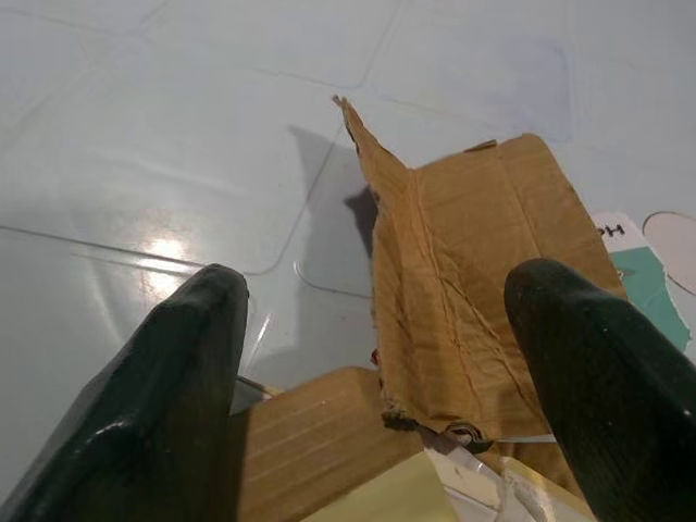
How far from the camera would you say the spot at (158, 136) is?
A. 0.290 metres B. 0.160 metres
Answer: B
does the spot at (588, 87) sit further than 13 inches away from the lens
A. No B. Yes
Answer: A
